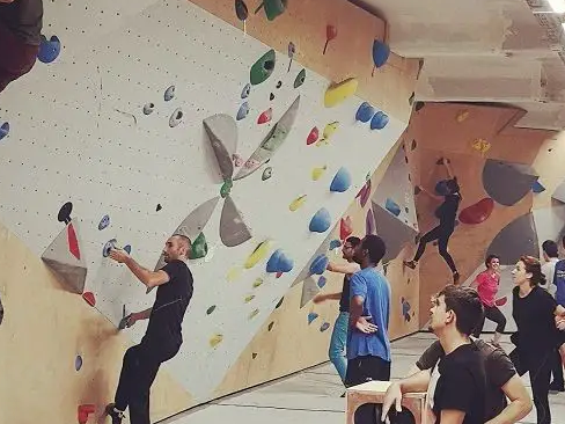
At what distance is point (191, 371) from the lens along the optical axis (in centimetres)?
998

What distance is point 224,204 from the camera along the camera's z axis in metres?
9.23

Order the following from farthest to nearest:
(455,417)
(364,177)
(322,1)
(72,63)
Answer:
(364,177) > (322,1) > (72,63) > (455,417)

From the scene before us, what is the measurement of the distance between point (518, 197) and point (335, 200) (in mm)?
7866

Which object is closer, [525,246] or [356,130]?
[356,130]

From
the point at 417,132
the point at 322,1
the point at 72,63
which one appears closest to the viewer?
the point at 72,63

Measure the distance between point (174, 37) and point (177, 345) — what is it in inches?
75.5

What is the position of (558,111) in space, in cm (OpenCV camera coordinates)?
(416, -151, 1834)

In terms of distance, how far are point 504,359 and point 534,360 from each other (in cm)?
427

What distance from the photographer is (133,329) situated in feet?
27.6

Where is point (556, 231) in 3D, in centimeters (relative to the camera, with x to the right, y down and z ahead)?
(426, 30, 1899)

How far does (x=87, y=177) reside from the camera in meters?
7.31

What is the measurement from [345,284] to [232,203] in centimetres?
180

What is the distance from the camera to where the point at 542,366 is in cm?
841

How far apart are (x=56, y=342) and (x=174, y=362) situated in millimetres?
2289

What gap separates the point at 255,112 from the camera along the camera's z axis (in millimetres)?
9128

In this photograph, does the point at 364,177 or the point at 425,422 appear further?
the point at 364,177

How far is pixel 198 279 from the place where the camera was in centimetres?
940

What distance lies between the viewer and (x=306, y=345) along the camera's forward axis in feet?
43.6

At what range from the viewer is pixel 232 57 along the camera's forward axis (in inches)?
328

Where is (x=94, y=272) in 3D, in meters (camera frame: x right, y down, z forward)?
(-1.21, 0.39, 7.81)

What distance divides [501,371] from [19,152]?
330 centimetres

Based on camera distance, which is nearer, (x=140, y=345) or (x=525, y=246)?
(x=140, y=345)
